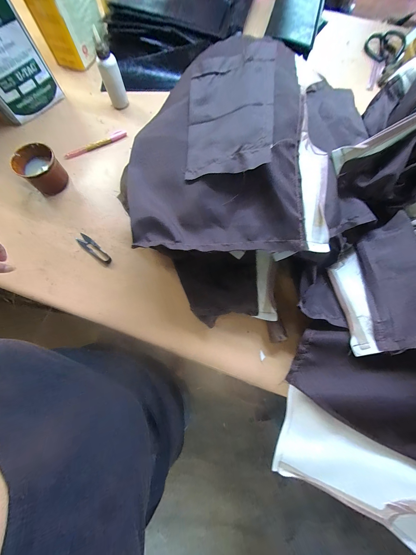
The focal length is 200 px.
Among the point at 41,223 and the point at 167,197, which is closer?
the point at 167,197

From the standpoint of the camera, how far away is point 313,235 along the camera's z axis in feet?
0.997

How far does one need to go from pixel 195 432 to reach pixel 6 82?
1.417 m

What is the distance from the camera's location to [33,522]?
0.119m

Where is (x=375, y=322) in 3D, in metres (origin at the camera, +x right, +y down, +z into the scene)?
(0.251, 0.068, 0.302)

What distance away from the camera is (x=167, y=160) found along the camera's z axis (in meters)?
0.345

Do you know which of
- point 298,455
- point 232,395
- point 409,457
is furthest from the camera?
point 232,395

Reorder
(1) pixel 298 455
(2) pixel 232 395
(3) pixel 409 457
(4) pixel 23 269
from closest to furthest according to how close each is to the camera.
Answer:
(3) pixel 409 457 → (1) pixel 298 455 → (4) pixel 23 269 → (2) pixel 232 395

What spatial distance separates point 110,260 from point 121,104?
460 millimetres

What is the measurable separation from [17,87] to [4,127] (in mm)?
131

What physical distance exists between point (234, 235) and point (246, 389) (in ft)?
3.110

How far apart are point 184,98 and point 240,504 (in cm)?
149.6

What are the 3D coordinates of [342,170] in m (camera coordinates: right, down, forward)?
(0.223, -0.178, 0.334)

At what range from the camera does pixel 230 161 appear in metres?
0.303

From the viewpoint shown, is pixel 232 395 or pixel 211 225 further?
pixel 232 395

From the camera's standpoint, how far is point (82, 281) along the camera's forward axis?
0.405 metres

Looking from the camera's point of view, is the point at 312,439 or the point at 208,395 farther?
the point at 208,395

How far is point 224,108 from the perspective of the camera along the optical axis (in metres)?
0.320

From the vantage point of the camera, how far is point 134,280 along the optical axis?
412mm

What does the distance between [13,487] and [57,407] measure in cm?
5.9

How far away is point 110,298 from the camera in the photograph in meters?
0.399

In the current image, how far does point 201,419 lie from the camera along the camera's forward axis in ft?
3.296

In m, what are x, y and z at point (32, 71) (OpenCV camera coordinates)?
(-0.439, -0.514, 0.488)
